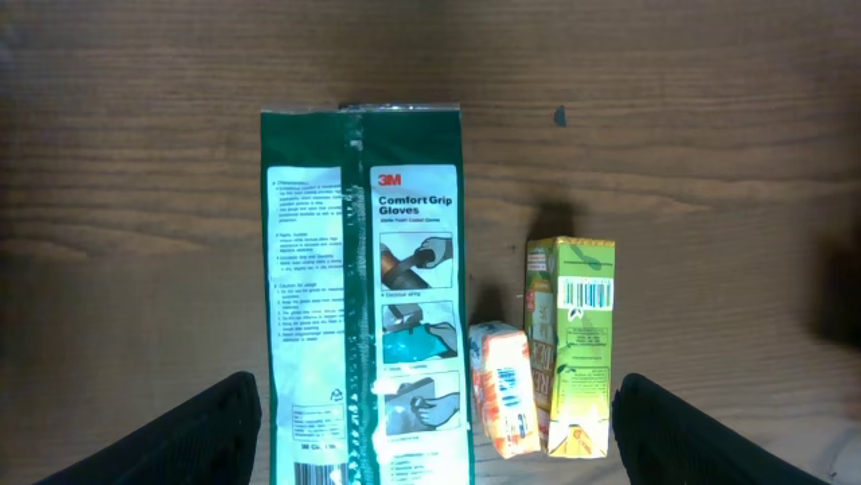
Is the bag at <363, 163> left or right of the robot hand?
The answer is left.

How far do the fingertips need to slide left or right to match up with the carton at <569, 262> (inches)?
From here, 3.3 in right.

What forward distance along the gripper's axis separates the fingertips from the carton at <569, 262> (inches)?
Estimated 6.4 in.

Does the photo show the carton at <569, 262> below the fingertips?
No.

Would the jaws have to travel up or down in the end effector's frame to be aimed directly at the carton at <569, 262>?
It's down.

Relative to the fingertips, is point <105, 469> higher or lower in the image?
In the image, point <105, 469> appears lower than the fingertips.

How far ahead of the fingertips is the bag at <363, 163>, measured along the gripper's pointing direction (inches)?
The bag at <363, 163> is 8.8 in ahead.

